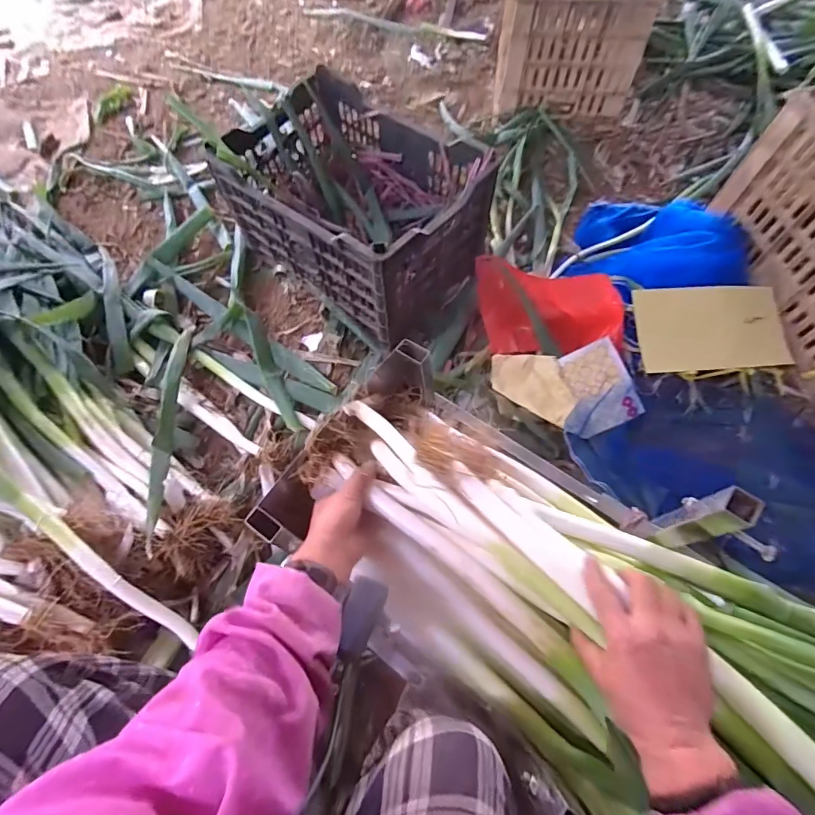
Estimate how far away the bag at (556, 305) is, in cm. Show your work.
Endpoints: (477, 304), (624, 306)
True span ≈ 28.5 cm
Apparent span = √((624 − 477)² + (306 − 304)²) = 147 px
Focal length ≈ 450 px
Depth = focal length × true span ÷ apparent span = 450 × 28.5 ÷ 147 = 87.2 cm
